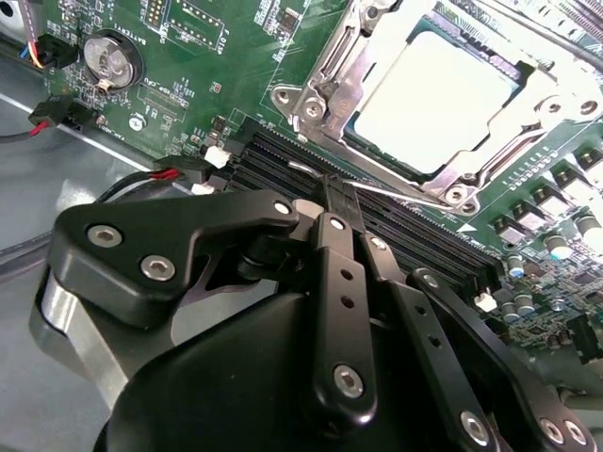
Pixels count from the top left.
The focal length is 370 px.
depth of the thin metal locking lever at (404, 196)
=> About 16.6 centimeters.
Could you estimate how far the silvery cpu cover at (541, 109) is from the camera?
=> About 12.6 centimeters.
Looking at this photo, is the spot at pixel (557, 428) or the coin battery at (111, 58) farther from where the picture was taken?
=> The coin battery at (111, 58).
Is the spot at pixel (390, 49) nearer the camera than the spot at pixel (564, 391) is? Yes or no?
=> Yes.
Along the viewing direction, how far away is the spot at pixel (170, 298)?
=> About 7.0 centimeters.
For this image, determine the depth of the spot at pixel (522, 299).
=> About 19.4 centimeters.
